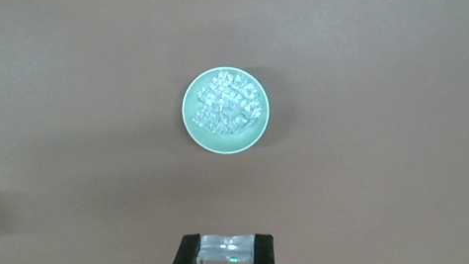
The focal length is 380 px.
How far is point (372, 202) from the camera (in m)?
0.652
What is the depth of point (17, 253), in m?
0.693
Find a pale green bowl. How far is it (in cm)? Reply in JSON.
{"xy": [226, 112], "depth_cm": 61.1}
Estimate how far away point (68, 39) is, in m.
0.633
